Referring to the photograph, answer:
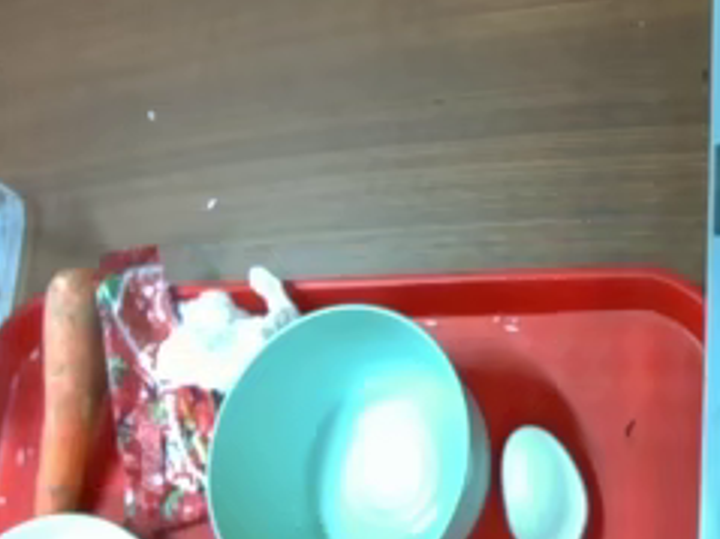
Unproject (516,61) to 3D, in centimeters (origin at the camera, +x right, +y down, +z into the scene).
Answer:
(7.4, -9.6, 45.7)

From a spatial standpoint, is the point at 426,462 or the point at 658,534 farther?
the point at 426,462

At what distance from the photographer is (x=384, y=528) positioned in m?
0.409

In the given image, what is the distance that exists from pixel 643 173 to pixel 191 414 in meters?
0.235

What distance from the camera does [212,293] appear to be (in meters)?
0.466

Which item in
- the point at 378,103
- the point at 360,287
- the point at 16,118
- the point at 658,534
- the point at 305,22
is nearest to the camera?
the point at 658,534

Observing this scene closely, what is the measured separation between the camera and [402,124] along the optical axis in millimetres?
480

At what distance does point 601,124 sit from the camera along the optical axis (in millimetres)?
420

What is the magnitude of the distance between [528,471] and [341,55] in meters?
0.248

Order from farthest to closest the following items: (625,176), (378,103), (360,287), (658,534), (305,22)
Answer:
(305,22), (378,103), (360,287), (625,176), (658,534)

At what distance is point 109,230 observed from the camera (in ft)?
1.853

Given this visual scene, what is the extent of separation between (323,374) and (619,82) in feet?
0.592

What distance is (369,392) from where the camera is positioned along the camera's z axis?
1.416 ft

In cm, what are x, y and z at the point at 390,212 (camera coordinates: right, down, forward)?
(1.6, -2.6, 46.7)

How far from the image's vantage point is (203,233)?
1.729ft

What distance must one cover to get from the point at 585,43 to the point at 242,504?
0.250m

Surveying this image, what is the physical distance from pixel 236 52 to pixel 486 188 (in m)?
0.185

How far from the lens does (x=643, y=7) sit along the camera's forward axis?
42.8 centimetres

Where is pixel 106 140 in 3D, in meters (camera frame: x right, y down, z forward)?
(-0.137, -0.071, 0.591)

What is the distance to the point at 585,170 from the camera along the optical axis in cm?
41.7

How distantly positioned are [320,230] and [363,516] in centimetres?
14.2

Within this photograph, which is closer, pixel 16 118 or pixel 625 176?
pixel 625 176

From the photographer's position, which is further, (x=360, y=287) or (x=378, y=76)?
(x=378, y=76)
